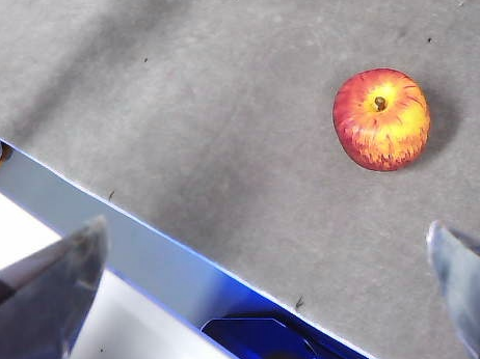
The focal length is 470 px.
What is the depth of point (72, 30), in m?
0.594
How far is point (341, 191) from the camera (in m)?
0.381
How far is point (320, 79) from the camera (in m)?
0.433
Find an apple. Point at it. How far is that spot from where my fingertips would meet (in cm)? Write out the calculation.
Where the fingertips would meet: at (271, 233), depth ≈ 13.4 cm
Apple: at (380, 106), depth ≈ 33.5 cm
Forward = object depth - fingertip depth = 33.5 - 13.4 = 20.1 cm
Right of the fingertips ≈ 7.8 cm
Down from the fingertips ≈ -5.3 cm
Straight-line distance = √(forward² + right² + down²) = √(20.1² + 7.8² + (-5.3)²) = 22.2 cm
